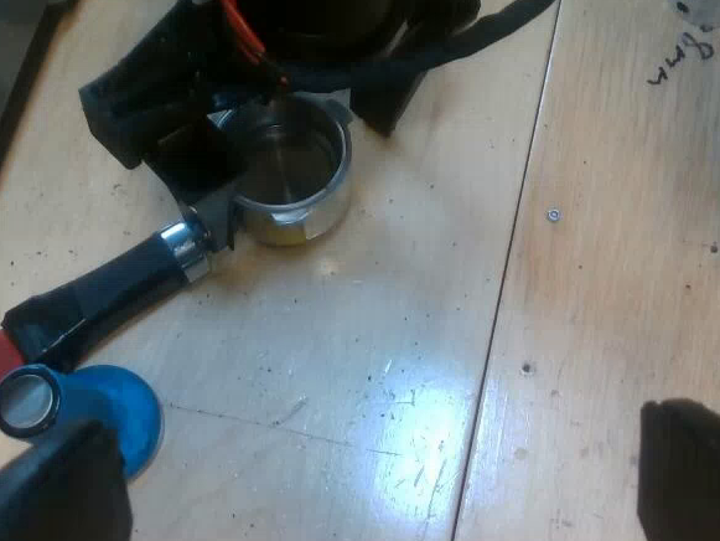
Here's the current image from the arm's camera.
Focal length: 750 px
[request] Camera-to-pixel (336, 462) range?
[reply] approximately 12.1 in
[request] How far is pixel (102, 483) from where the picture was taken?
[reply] approximately 4.3 in
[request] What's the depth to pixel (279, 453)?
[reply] approximately 12.2 in
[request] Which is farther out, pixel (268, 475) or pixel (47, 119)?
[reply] pixel (47, 119)
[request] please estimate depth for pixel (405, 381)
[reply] approximately 12.4 in
